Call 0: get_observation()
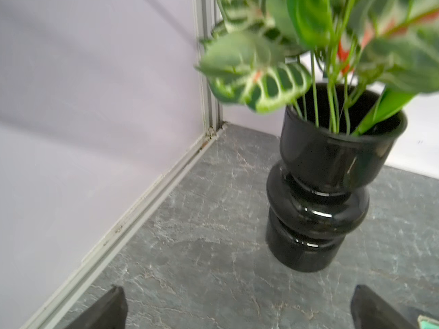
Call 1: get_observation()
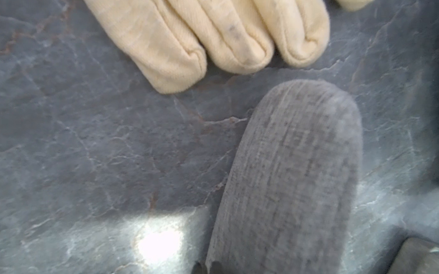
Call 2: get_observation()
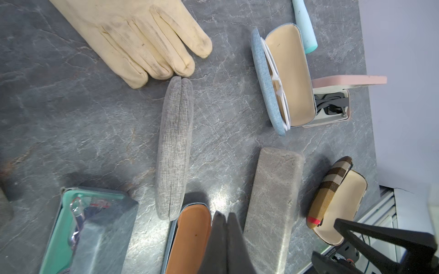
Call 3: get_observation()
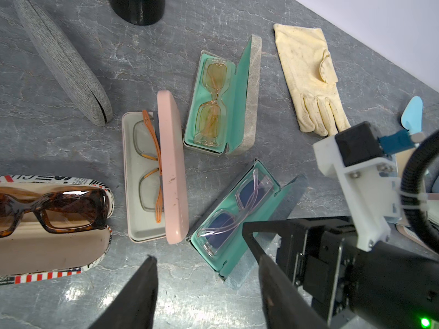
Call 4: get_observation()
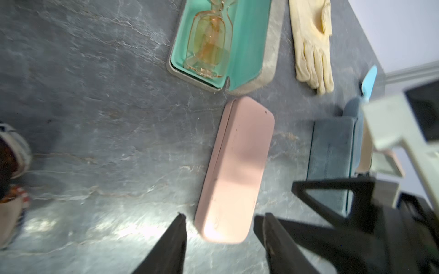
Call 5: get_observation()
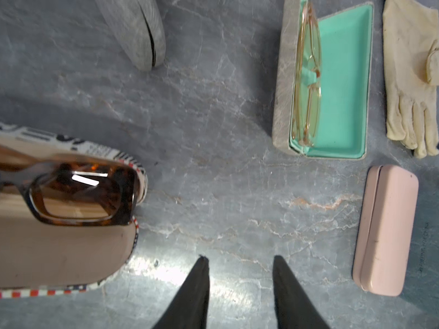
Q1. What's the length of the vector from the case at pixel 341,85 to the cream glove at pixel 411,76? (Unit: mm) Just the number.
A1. 218

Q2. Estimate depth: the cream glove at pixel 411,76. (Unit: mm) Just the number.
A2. 278

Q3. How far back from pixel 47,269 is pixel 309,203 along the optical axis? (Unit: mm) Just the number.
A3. 100

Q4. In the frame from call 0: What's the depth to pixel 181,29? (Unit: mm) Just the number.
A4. 393

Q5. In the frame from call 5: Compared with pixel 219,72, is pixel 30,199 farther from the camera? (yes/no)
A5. no

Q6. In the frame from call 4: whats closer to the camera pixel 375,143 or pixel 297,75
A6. pixel 375,143

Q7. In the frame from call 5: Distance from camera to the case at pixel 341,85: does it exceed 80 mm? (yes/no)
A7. yes

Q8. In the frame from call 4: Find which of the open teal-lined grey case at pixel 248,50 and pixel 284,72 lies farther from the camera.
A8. pixel 284,72

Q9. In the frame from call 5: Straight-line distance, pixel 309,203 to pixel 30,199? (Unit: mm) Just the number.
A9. 262

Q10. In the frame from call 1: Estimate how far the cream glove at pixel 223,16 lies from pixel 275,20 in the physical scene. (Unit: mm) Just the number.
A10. 24

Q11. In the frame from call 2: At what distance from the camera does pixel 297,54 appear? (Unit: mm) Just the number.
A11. 245

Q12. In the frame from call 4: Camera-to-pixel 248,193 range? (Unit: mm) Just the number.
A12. 190

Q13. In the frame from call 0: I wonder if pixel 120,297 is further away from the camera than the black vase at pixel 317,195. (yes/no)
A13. no

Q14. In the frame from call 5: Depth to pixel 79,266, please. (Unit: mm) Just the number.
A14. 135

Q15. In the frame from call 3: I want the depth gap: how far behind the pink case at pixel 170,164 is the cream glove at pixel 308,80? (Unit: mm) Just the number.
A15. 211

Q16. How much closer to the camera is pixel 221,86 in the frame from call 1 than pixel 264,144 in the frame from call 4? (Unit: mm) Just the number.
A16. 94

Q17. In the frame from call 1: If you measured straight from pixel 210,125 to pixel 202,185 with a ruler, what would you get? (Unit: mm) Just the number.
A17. 31

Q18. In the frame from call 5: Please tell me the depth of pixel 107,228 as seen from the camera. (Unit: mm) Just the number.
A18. 155

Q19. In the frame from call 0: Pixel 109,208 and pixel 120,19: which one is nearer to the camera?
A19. pixel 120,19

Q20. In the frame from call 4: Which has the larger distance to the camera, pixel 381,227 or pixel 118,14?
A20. pixel 118,14

